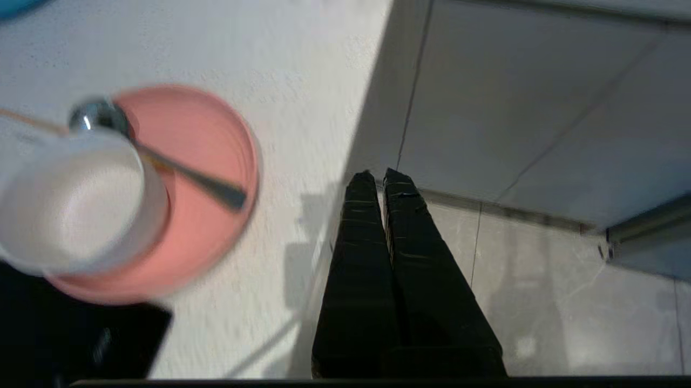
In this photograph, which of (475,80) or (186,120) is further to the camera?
(475,80)

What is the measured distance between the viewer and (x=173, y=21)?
38.6cm

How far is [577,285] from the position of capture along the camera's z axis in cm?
102.1

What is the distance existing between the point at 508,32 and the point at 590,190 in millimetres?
530

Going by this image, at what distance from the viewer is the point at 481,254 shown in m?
1.060

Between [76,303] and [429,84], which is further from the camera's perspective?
[429,84]

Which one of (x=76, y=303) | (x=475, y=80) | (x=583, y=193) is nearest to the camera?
(x=76, y=303)

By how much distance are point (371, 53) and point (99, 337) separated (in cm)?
34.9

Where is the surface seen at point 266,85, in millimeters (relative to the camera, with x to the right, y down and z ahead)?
(-77, -113, 350)

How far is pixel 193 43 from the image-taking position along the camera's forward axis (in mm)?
374

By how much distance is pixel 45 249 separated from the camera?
0.915 ft

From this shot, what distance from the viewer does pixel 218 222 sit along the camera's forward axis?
11.96 inches

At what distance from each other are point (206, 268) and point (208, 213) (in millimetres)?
54

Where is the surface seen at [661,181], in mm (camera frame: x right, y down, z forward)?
(673, -36, 737)

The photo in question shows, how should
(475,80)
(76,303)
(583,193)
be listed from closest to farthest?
(76,303), (475,80), (583,193)

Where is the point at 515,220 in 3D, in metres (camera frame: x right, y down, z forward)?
(0.528, 0.069, 1.079)

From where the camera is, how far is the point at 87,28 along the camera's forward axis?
387 millimetres

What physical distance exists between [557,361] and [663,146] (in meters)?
0.647

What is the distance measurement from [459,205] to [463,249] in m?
0.138

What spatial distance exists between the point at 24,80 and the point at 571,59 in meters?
0.698

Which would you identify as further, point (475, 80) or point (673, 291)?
point (673, 291)

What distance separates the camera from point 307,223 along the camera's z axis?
299 mm

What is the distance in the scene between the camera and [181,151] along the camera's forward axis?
332mm
